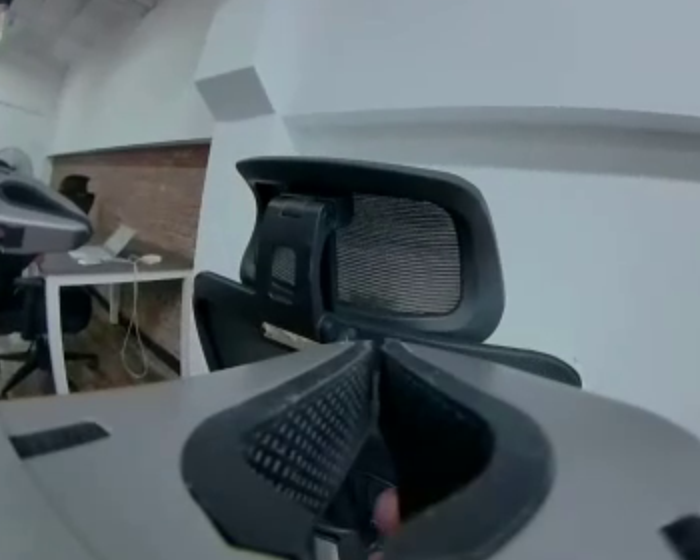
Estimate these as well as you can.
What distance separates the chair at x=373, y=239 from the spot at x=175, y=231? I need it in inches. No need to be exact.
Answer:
Roughly 77 inches
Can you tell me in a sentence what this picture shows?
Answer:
A close-up view from a gripper camera shows a black mesh office chair with a headrest in a white-walled room, with a desk in the background.
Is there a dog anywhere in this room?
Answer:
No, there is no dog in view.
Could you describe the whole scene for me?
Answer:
The camera looks past grey and black gripper parts toward a black chair with a mesh headrest, set against white walls. On the left, a desk with white legs holds a pale open device and a white cable that hangs down in a loop. Behind the desk are a brick wall section and another dark office chair.
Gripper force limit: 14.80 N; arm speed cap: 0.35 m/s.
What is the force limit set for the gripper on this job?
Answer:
The gripper force limit is 14.80 N.
